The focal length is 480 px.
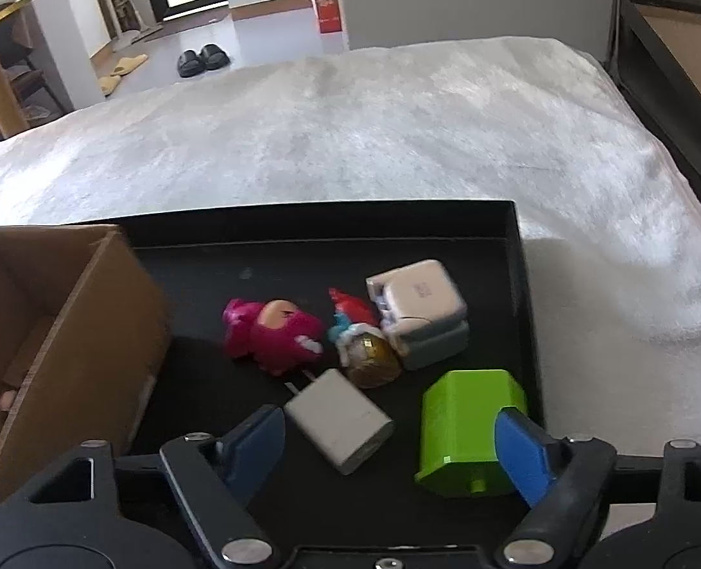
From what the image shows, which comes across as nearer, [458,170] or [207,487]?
[207,487]

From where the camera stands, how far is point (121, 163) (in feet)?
1.69

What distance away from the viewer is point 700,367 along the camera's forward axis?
0.22 meters

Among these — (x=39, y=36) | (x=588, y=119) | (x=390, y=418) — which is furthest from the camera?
(x=39, y=36)

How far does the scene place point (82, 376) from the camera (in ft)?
0.70

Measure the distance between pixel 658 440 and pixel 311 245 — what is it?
10.14 inches

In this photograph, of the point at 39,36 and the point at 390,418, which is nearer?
the point at 390,418

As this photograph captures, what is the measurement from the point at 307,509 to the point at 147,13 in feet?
11.26

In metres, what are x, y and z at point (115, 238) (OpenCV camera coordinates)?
(-0.130, -0.026, 0.241)

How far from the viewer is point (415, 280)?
9.96 inches

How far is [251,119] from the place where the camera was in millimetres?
524

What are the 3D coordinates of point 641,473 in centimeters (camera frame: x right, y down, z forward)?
(5.5, 3.6, 7.5)

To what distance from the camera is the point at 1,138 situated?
3.985ft

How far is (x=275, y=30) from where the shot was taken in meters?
2.13

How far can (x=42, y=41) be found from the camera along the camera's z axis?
1302 mm

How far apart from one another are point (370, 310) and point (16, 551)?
25.3 cm

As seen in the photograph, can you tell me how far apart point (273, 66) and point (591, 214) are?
0.48m

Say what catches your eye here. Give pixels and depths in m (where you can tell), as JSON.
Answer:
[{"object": "brown-haired figurine", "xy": [8, 399]}, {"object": "cardboard box", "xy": [54, 339], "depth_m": 0.197}]
